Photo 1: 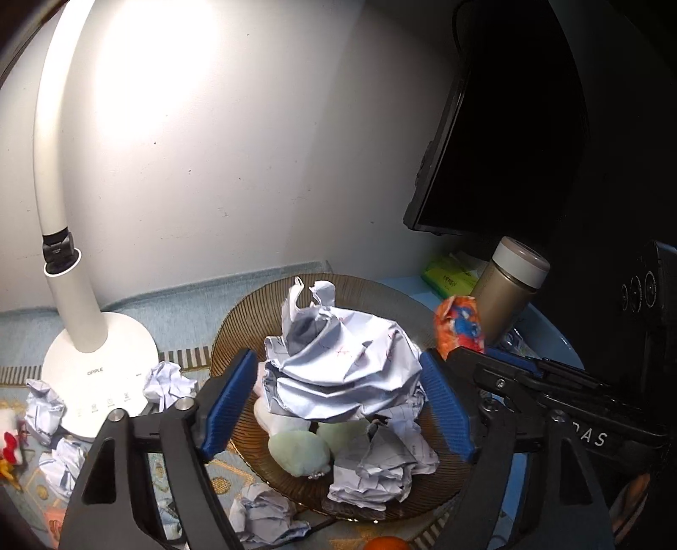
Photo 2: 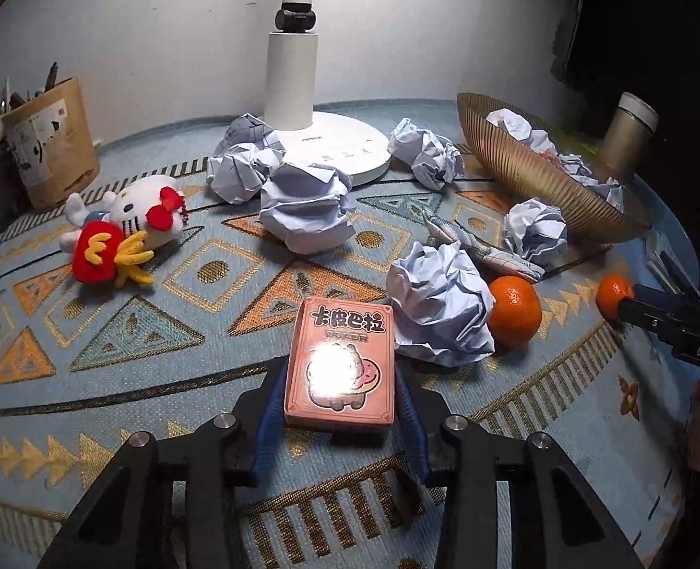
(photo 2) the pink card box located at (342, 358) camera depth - 11.3 cm
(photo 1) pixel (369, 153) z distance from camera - 31.1 cm
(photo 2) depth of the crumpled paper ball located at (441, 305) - 11.4 cm
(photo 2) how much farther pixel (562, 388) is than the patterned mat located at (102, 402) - 4.0 cm
